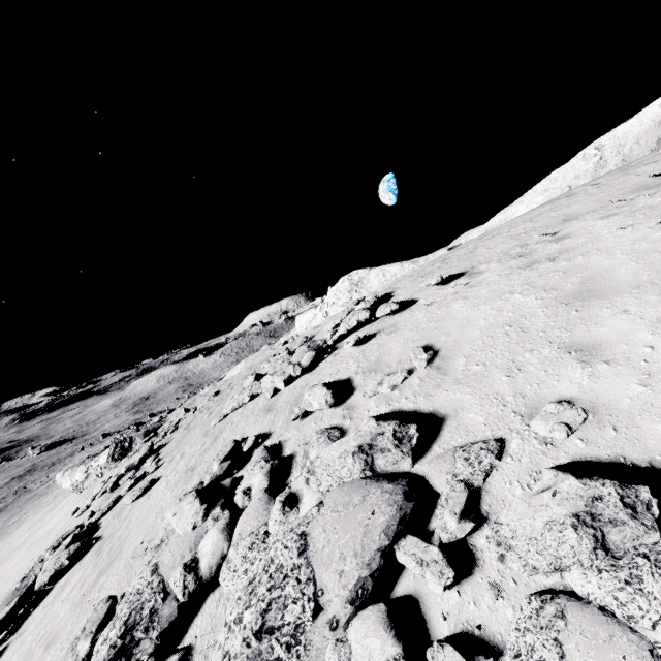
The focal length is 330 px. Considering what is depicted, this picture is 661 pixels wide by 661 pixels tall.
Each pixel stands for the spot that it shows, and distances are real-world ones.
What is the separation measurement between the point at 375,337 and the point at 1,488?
89903 mm

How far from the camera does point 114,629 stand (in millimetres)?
5215

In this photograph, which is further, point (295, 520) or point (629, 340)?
point (295, 520)

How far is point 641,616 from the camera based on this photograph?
7.44ft

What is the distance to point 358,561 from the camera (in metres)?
3.68

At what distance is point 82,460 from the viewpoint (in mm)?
29000

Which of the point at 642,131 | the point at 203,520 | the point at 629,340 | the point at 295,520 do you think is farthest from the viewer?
the point at 642,131

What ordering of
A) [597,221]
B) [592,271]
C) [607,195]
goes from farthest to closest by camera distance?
1. [607,195]
2. [597,221]
3. [592,271]

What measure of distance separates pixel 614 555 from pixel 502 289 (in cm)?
519

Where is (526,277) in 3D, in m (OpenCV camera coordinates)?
(3.97, -1.08, 6.71)

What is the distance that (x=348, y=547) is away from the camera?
382cm

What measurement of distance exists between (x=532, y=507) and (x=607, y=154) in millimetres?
14693

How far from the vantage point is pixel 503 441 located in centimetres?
406

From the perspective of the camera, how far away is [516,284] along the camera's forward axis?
6.67 meters

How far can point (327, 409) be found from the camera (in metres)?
7.27

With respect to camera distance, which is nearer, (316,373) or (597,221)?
(597,221)

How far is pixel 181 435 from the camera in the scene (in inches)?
628

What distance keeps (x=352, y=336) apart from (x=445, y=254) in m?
6.71

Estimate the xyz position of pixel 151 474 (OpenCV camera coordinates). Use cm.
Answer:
(-695, 559, 1282)

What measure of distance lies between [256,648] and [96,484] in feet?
90.3

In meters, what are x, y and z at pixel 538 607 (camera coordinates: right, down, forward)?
(1.67, 2.23, 2.65)

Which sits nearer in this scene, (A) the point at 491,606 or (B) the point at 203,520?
(A) the point at 491,606

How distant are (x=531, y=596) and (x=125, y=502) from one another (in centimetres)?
1258
